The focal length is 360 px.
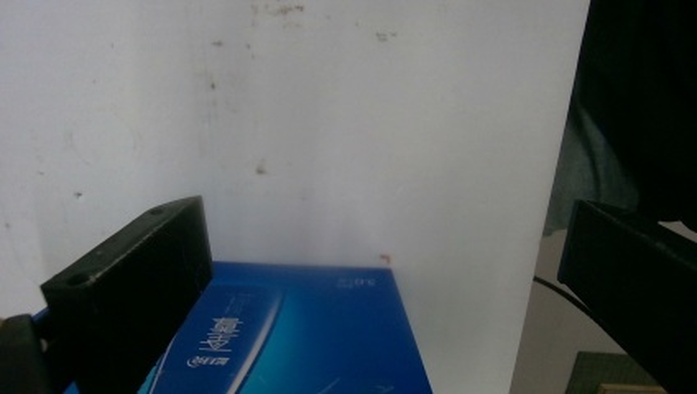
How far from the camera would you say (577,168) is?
15.68 inches

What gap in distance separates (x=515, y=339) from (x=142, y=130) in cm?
39.8

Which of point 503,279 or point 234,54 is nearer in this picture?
point 234,54

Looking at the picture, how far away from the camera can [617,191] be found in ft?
1.309

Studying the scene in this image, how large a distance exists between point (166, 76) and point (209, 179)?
0.285ft

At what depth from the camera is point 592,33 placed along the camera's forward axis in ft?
1.142

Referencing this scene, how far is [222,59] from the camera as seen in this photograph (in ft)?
0.906

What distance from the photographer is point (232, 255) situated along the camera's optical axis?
0.322 metres

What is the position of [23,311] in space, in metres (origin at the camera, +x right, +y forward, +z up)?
(-0.301, 0.329, -0.106)

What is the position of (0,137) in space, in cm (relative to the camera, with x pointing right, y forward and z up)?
(-27.9, 28.5, 4.8)

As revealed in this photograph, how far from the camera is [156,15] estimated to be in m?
0.266

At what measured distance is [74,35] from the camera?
267 mm

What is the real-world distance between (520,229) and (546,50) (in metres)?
0.154

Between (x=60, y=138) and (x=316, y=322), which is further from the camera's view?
(x=60, y=138)

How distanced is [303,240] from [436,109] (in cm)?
16.1

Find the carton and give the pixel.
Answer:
[304, 337]

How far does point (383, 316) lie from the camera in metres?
0.254

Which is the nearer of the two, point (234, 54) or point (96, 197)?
point (234, 54)
